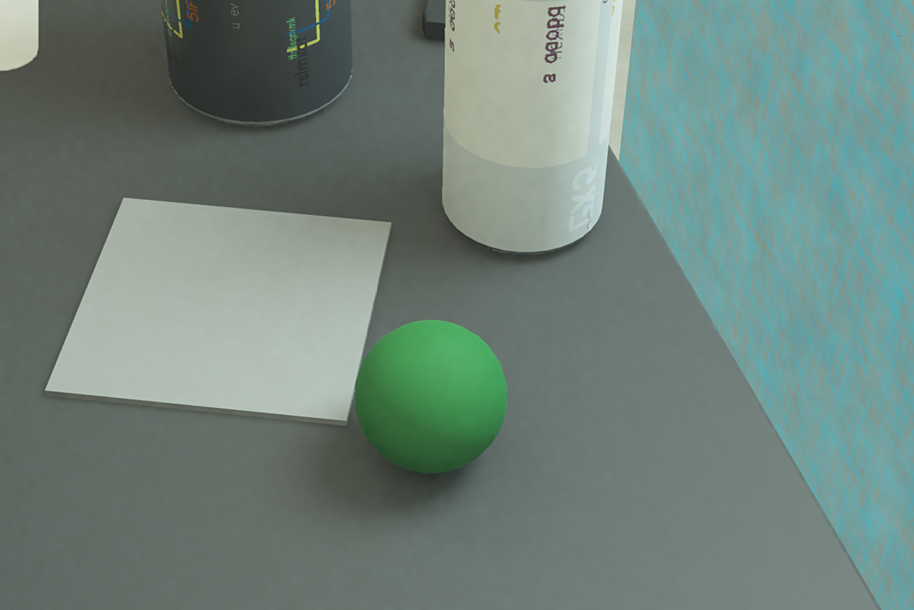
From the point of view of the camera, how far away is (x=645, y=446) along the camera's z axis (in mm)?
500

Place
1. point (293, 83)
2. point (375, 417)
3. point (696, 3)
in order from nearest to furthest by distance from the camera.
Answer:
point (375, 417) → point (293, 83) → point (696, 3)

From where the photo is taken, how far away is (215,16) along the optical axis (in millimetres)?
573

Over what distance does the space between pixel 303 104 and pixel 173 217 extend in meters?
0.07

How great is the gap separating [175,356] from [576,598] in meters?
0.15

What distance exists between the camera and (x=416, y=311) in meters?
0.54

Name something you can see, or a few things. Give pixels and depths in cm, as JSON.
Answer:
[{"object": "ball", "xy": [430, 396], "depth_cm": 46.2}]

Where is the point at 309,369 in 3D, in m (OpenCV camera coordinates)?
(-0.044, 0.019, 0.517)

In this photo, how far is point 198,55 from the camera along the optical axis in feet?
1.93

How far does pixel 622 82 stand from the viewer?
1990mm

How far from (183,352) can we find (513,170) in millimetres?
115

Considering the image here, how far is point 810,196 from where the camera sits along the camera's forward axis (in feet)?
4.19

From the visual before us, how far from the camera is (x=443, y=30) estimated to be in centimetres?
64.3

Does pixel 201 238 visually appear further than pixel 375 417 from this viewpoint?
Yes

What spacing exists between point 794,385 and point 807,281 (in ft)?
0.33

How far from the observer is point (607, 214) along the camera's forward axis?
57.6cm

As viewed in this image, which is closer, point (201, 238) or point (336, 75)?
point (201, 238)

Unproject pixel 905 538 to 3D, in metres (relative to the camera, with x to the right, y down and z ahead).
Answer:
(0.319, 0.166, 1.230)
